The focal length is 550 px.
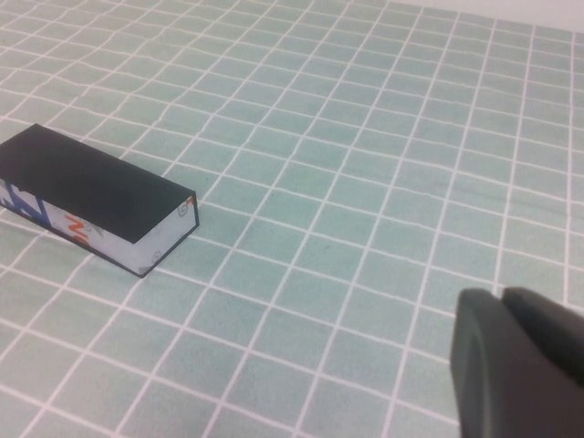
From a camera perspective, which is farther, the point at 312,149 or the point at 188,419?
the point at 312,149

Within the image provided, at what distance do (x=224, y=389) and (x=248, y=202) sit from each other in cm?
17.5

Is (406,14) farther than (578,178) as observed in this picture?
Yes

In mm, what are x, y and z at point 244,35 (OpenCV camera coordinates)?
(-51, -240, 697)

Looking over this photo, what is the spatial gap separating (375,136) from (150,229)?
0.854ft

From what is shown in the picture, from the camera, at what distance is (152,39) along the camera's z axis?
0.679 meters

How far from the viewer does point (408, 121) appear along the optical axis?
0.568 metres

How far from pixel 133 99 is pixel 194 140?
10.0 centimetres

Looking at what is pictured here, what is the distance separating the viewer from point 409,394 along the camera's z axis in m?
0.339

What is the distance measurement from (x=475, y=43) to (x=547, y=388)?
27.94 inches

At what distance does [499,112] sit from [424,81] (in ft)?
0.301

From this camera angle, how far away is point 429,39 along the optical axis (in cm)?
70.7

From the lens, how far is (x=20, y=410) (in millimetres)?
324

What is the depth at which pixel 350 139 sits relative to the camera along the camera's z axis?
0.541 m

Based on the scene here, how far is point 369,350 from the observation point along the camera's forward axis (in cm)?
36.2

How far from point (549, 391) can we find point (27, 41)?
2.377 ft

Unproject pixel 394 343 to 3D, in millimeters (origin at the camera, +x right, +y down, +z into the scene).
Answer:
(73, 79, 367)

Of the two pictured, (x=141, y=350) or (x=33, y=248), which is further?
(x=33, y=248)

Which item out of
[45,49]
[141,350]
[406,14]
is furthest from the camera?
[406,14]

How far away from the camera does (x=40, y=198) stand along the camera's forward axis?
0.407m

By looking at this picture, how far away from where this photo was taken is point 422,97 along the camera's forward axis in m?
0.605

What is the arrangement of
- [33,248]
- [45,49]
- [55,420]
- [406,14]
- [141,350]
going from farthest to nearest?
[406,14] → [45,49] → [33,248] → [141,350] → [55,420]

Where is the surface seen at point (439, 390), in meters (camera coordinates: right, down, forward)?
(0.096, 0.102, 0.343)
